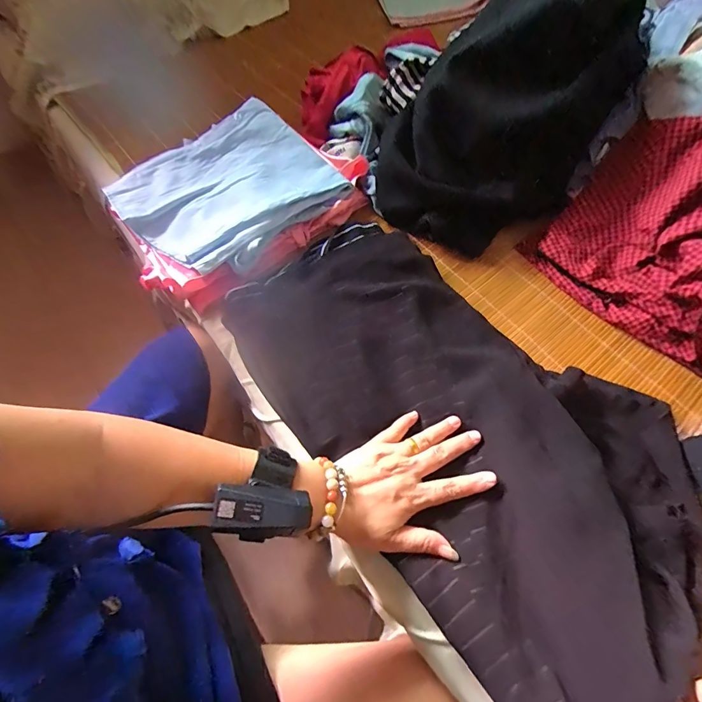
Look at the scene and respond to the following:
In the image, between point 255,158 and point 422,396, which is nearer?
point 422,396

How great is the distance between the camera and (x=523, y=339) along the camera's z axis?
1.565 ft

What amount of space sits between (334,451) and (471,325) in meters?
0.222

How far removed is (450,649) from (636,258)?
459mm

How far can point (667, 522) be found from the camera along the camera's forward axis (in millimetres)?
361

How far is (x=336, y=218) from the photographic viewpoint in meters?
0.561

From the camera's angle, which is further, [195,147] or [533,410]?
[195,147]

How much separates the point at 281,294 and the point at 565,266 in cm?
35.1

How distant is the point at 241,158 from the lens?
57.4 centimetres

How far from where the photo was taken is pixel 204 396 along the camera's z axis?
1.766 ft

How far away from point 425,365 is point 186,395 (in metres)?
0.312

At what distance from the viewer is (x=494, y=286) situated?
515mm

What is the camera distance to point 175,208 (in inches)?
21.56

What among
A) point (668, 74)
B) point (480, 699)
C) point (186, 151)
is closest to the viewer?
point (480, 699)

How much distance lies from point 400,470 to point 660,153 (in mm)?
479

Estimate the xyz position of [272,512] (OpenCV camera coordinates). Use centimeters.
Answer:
(-5.6, 11.5, 28.7)

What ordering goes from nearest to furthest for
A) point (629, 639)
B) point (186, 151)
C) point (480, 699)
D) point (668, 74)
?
point (629, 639) → point (480, 699) → point (668, 74) → point (186, 151)

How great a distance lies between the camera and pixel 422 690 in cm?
36.4

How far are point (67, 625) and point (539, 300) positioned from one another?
525 millimetres

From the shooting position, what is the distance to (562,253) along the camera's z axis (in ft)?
1.649

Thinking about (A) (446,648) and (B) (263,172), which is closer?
(A) (446,648)

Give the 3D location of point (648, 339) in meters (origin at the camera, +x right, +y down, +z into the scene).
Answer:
(0.340, -0.013, 0.459)

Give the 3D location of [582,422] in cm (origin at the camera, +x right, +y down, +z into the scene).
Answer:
(23.7, 7.3, 41.1)
